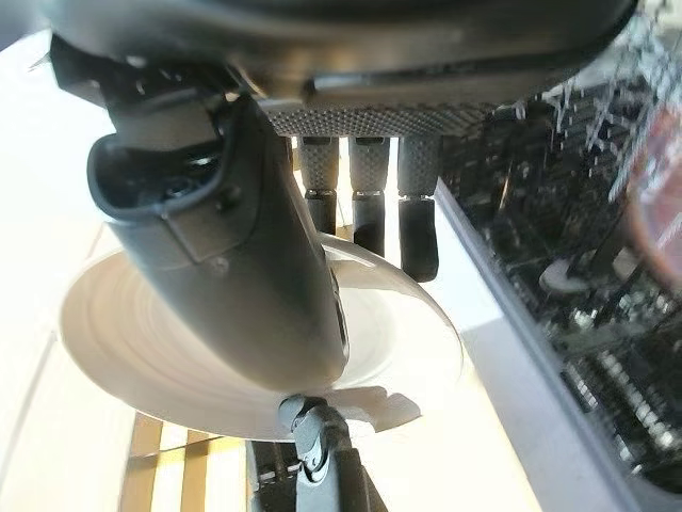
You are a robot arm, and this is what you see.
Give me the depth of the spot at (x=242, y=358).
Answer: In this image, the depth of the spot at (x=242, y=358) is roughly 0.083 m.
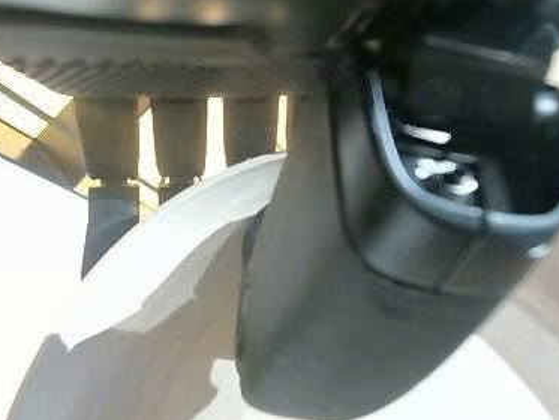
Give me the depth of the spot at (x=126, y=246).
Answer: In this image, the depth of the spot at (x=126, y=246) is roughly 0.096 m.
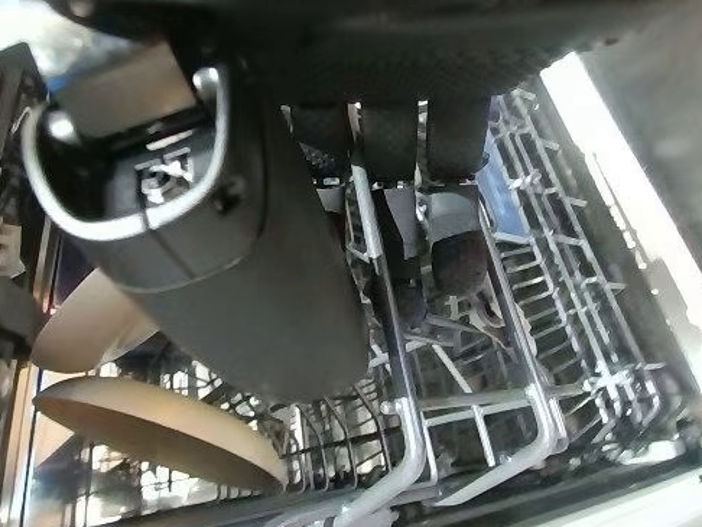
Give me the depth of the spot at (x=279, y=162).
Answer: In this image, the depth of the spot at (x=279, y=162) is roughly 0.066 m.
